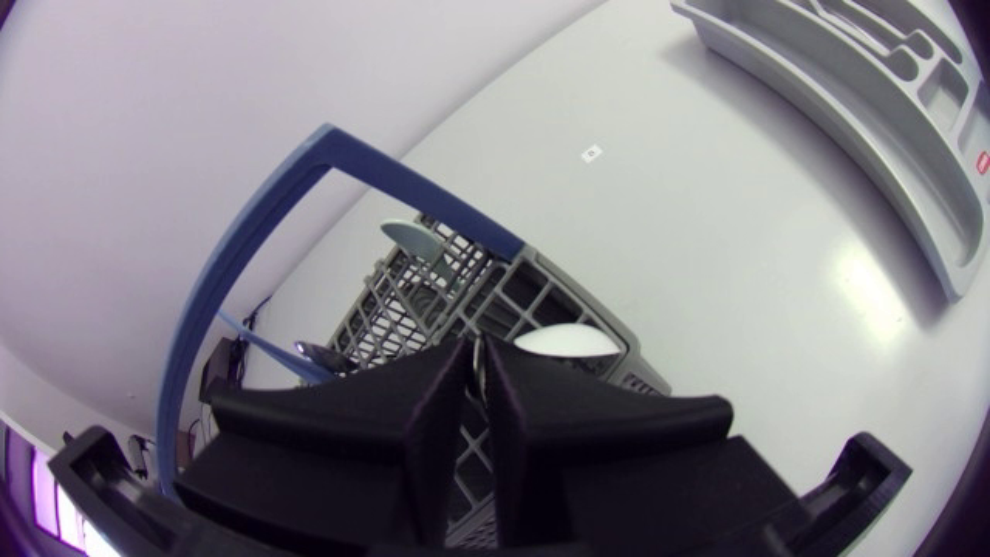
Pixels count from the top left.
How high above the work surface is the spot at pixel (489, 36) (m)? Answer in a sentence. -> Relative to the work surface, the height of the spot at pixel (489, 36) is 0.056 metres.
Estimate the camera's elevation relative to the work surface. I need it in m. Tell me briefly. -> The camera is 0.222 metres above the work surface.
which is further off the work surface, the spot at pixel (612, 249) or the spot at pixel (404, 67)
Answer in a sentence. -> Of the spot at pixel (612, 249) and the spot at pixel (404, 67), the spot at pixel (404, 67) is higher.
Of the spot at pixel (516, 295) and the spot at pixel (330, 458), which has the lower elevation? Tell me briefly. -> The one that's lower is the spot at pixel (516, 295).
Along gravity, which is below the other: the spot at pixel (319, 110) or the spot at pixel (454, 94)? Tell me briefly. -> The one that's lower is the spot at pixel (454, 94).
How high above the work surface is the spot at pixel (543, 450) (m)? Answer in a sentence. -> Measured up from the work surface, the spot at pixel (543, 450) is at 0.183 metres.
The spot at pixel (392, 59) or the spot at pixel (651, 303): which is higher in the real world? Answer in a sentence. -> Of the spot at pixel (392, 59) and the spot at pixel (651, 303), the spot at pixel (392, 59) is higher.
